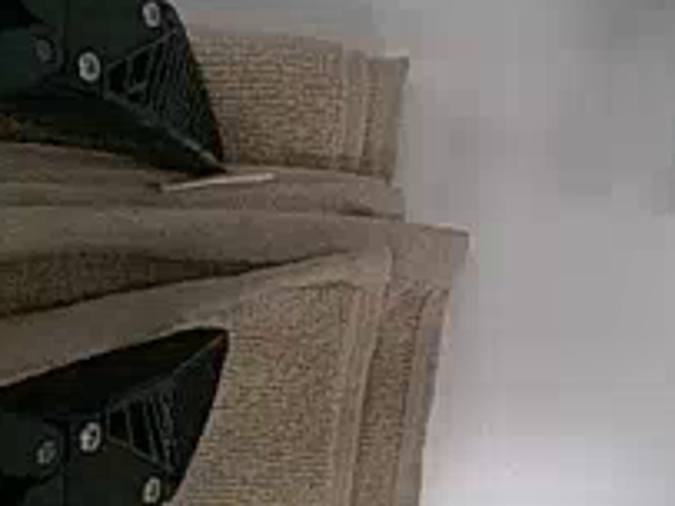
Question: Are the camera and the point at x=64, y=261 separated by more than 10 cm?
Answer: Yes

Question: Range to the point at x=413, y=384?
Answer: Approximately 24.1 cm

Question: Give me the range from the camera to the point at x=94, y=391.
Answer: Approximately 16.2 cm

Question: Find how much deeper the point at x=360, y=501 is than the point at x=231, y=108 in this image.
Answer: Approximately 3.9 cm

